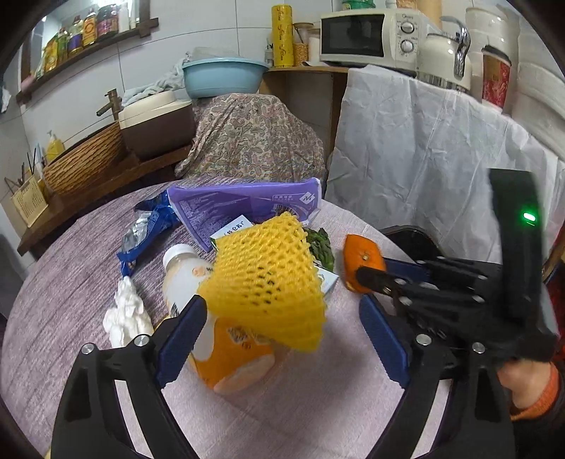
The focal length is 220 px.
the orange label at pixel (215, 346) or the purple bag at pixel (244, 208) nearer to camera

The orange label is the nearer one.

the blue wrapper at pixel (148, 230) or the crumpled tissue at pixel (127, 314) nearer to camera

The crumpled tissue is the nearer one.

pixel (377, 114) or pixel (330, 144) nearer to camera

Pixel (377, 114) is the nearer one.

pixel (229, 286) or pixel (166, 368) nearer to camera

Pixel (166, 368) is the nearer one.

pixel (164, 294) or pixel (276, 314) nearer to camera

Pixel (276, 314) is the nearer one.

